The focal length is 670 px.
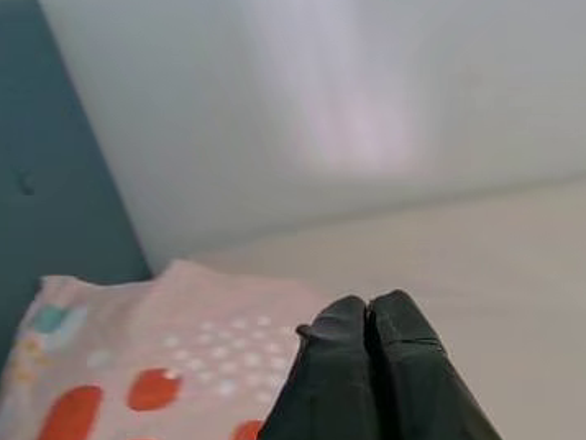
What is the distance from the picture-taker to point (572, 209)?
2.838 ft

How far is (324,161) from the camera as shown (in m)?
0.970

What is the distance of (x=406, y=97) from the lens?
36.23 inches

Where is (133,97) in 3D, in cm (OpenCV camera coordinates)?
(-22.5, -17.2, 94.6)

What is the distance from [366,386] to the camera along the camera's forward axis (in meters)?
0.076

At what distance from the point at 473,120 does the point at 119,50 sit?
496mm

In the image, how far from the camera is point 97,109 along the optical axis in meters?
0.955

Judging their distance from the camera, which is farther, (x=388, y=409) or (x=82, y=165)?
(x=82, y=165)

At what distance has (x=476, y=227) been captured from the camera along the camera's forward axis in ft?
2.897

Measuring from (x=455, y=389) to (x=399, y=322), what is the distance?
0.016 metres

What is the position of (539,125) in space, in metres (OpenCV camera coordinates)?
(0.338, -0.130, 0.920)

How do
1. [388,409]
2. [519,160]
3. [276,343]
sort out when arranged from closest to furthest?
[388,409] < [276,343] < [519,160]

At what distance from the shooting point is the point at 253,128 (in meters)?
0.955

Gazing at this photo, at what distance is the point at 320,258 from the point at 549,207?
0.310 metres

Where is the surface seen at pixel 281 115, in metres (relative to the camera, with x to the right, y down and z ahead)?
(-0.017, -0.146, 0.944)

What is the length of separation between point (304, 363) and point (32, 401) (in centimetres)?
53.0

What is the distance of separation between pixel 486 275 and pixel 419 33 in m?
0.330

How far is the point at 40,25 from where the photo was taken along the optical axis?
872 mm

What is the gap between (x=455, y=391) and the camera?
0.251 ft

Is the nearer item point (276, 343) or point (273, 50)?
point (276, 343)

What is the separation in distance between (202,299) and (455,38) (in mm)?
496

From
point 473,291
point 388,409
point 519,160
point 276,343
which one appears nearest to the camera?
point 388,409

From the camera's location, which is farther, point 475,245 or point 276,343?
point 475,245
